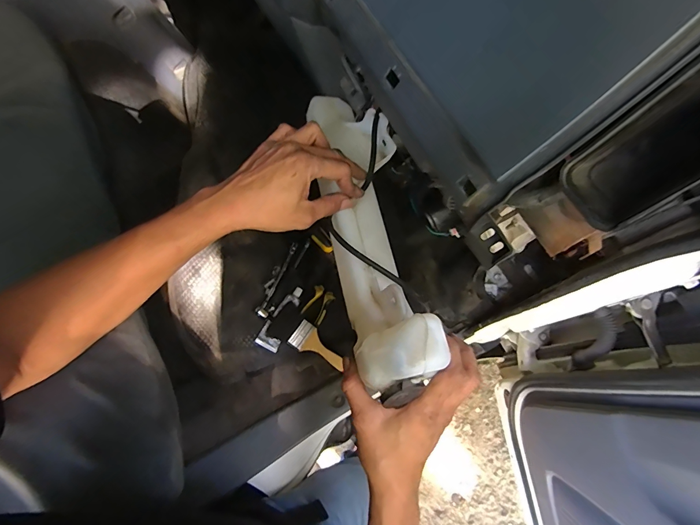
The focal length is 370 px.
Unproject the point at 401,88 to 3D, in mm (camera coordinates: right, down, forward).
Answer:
(42, -143, 304)

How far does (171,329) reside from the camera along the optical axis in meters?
0.545

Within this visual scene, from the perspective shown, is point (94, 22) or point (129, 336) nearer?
point (129, 336)

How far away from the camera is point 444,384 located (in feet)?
1.143

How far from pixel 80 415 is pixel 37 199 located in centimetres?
27.1

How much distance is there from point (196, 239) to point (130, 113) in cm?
39.7

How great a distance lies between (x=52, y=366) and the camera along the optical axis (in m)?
0.356

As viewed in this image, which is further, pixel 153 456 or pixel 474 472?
pixel 474 472

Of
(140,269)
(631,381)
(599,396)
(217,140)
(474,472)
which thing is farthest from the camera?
(474,472)

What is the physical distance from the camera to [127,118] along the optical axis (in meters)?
0.604

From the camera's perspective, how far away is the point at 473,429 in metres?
1.313

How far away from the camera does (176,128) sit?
26.62 inches

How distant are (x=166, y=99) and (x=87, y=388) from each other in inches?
22.63

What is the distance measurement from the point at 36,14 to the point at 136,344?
568 millimetres

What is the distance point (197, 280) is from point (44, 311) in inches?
12.52

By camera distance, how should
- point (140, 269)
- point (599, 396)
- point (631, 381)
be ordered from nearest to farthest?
point (140, 269), point (631, 381), point (599, 396)

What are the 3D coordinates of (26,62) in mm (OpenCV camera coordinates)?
(-418, -258, 476)

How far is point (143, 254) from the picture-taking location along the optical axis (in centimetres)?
34.4

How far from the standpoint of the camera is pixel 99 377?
0.380 m

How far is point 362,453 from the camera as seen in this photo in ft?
1.159

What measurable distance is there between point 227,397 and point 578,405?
53.4 cm

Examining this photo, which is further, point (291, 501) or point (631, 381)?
point (291, 501)

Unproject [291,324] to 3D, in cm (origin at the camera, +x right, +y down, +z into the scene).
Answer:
(-11.6, 12.2, 73.3)
